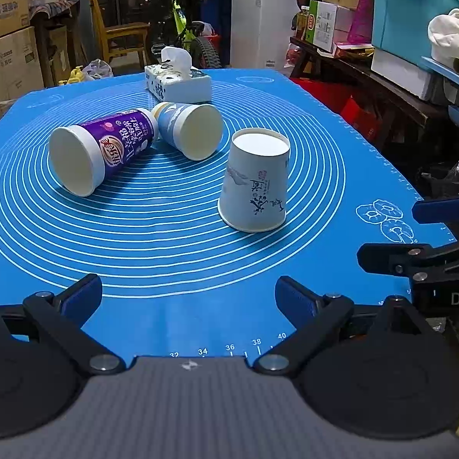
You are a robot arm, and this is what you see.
If a card slides sideways across the lens and the bicycle is still visible after the white cup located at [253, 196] is hidden, which side did the card come from, left or right? -> Right
If a cursor that belongs on the bicycle sat on the white cup instead, which way would it be off, left or right? -> Right
